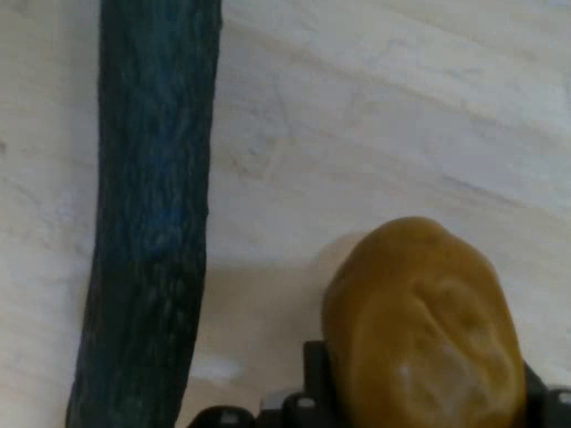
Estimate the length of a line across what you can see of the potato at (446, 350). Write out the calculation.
Physical span: about 4.1 cm
Edge pixels: (333, 375), (515, 335)
Span in pixels = sqrt((515 - 333)^2 + (375 - 335)^2) = 186 px
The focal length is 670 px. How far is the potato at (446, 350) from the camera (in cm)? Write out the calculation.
Distance = focal length * physical span / span in pixels = 670 * 4.1 / 186 = 14.8 cm
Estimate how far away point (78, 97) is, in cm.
23.7
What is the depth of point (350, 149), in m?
0.238
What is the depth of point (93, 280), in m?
0.206
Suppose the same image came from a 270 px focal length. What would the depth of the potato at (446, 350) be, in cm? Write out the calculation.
Distance = focal length * physical span / span in pixels = 270 * 4.1 / 186 = 6.0 cm
